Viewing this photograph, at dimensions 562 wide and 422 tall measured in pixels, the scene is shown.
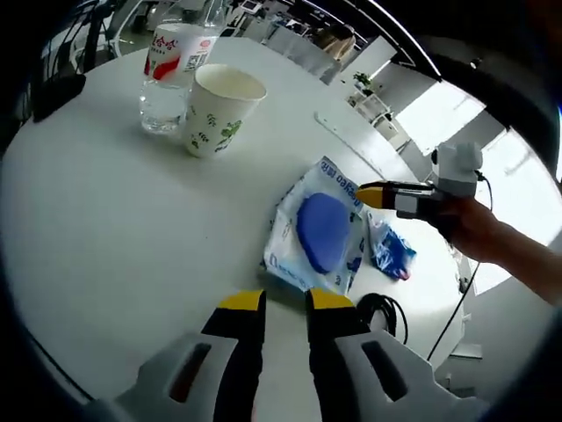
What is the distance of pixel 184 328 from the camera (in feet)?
0.307

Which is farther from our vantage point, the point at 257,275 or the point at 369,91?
the point at 369,91

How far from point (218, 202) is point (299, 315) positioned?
0.126m

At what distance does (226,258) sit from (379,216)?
0.315 meters

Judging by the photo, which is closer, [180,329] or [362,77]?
[180,329]

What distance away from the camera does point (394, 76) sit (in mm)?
3794

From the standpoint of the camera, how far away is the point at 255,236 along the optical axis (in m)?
0.165

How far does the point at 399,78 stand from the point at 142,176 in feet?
20.036

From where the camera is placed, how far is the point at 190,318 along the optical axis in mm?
100

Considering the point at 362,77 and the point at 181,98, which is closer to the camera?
the point at 181,98

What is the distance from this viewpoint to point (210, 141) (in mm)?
150

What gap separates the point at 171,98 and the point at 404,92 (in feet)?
17.888

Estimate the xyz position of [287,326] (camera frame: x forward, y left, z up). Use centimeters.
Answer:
(13.6, -0.1, -10.0)

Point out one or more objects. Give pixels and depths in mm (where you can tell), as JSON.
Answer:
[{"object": "black cable coil", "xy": [383, 315]}, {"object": "small blue wrapper", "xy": [392, 251], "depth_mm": 290}, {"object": "clear packet", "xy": [317, 230]}, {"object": "paper cup", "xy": [220, 110], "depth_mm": 121}, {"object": "white round table", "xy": [114, 229]}]

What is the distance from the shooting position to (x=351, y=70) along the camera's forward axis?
3.908 metres

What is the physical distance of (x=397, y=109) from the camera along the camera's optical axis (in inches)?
138.40

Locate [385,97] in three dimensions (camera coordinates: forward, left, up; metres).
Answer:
(3.924, -2.779, 3.123)

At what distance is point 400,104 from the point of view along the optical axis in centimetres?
343.7
